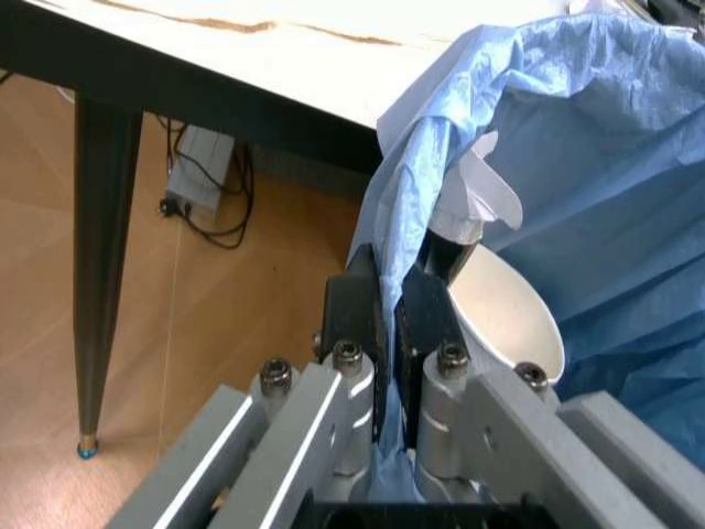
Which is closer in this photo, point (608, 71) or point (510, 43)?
point (510, 43)

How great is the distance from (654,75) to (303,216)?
1.059 meters

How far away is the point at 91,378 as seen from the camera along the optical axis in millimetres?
518

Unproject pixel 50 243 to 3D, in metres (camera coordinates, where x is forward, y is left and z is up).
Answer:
(0.818, 0.694, 0.039)

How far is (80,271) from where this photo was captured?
1.280 feet

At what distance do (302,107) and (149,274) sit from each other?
0.817 meters

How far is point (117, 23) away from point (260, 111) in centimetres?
8.2

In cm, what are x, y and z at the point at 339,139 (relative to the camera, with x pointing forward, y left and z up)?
(25.1, 0.7, 6.6)

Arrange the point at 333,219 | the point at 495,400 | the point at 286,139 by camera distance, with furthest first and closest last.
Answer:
the point at 333,219 → the point at 286,139 → the point at 495,400

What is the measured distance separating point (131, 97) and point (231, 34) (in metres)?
0.067

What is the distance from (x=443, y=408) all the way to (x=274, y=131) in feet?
0.639

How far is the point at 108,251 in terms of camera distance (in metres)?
0.368

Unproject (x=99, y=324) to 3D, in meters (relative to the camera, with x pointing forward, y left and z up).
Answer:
(0.443, 0.313, -0.055)

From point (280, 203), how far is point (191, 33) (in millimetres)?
956

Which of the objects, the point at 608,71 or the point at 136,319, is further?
the point at 136,319

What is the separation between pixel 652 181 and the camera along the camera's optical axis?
0.596ft

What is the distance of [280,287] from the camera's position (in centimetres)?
104.1

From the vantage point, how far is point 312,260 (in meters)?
1.128

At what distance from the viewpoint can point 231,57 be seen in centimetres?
21.5

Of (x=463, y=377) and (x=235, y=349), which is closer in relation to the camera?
(x=463, y=377)

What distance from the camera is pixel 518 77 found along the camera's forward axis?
137 millimetres

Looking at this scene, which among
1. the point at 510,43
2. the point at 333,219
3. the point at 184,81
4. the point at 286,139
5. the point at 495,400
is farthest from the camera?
the point at 333,219

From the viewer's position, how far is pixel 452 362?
0.089 meters
